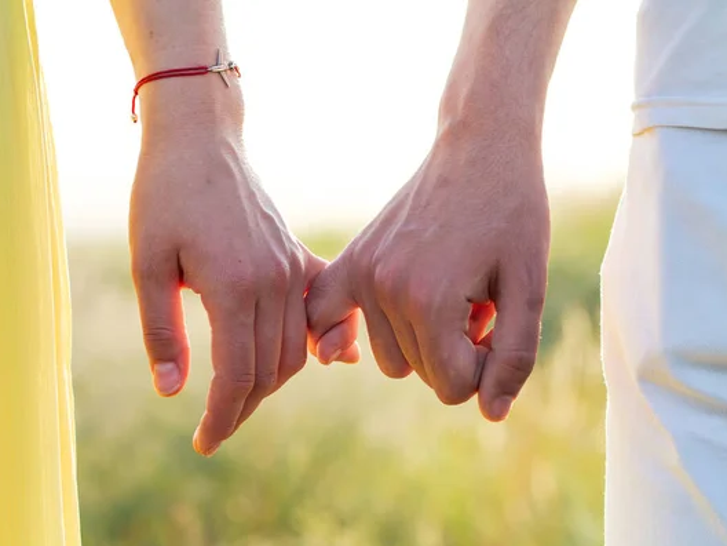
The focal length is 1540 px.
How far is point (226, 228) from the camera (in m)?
0.768
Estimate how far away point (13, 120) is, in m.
0.696
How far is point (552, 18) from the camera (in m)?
0.761
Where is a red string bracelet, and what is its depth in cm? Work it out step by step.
Position in the image: (187, 73)
Edge pixels: (132, 91), (234, 62)
Size in pixels = √((234 − 132)² + (91 − 62)²) = 106 px
True size ≈ 5.5 cm
Distance from the camera = focal length × true size ÷ size in pixels = 1540 × 5.5 ÷ 106 = 79.9 cm
